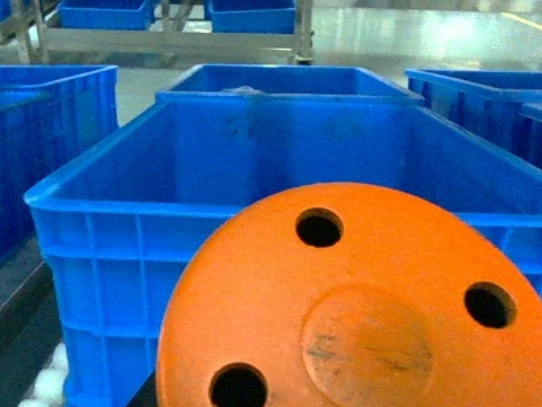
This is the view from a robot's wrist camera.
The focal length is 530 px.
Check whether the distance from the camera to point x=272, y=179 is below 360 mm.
No
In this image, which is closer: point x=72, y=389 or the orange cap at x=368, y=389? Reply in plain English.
The nearer one is the orange cap at x=368, y=389.
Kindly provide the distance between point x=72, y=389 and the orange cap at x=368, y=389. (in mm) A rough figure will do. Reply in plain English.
My estimate is 292 mm.
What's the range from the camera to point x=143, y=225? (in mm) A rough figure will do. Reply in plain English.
It's 270 mm away.
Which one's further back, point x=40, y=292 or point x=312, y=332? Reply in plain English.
Farther: point x=40, y=292
